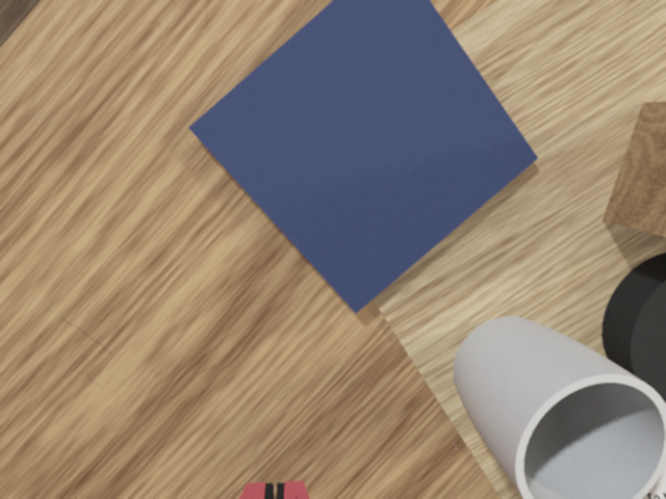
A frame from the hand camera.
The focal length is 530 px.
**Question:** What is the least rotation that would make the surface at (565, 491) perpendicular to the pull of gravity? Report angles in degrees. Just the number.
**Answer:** 89

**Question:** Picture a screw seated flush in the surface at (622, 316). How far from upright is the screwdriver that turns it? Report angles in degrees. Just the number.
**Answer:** 90

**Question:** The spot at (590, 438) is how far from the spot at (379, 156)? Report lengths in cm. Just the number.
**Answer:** 14

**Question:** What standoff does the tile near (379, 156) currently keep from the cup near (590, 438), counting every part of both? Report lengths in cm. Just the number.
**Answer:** 4

